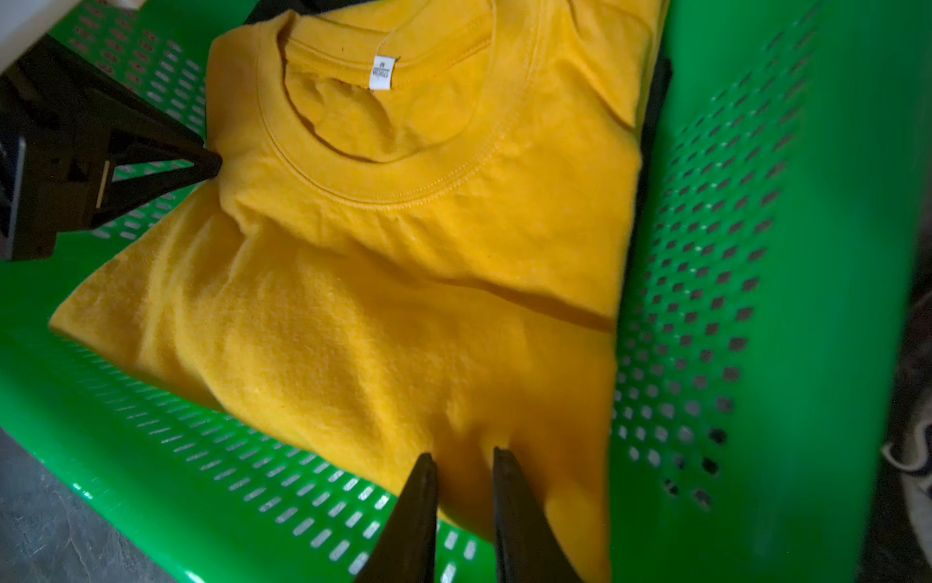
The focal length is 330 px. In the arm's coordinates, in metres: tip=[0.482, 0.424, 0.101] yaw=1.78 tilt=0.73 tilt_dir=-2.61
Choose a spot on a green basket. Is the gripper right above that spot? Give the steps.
Green basket: at (768, 278)
Going straight down, the gripper lands at: (467, 467)
Error right in the picture ≈ 0.081 m
Error up in the picture ≈ 0.048 m
Picture right, in the arm's axes = (cos(yaw), sin(yaw)) = (cos(1.78), sin(1.78)) = (-0.208, 0.978)
Picture up, in the arm's axes = (-sin(yaw), cos(yaw)) = (-0.978, -0.208)
Move = error right × picture right + error up × picture up = 0.081 × (-0.208, 0.978) + 0.048 × (-0.978, -0.208) = (-0.064, 0.069) m
Target = tip + move = (0.482, 0.424) + (-0.064, 0.069) = (0.418, 0.493) m
Length of the move = √((-0.064)² + 0.069²) = 0.094 m
Lined up (within 0.02 m)? 0.094 ≥ 0.02, so no
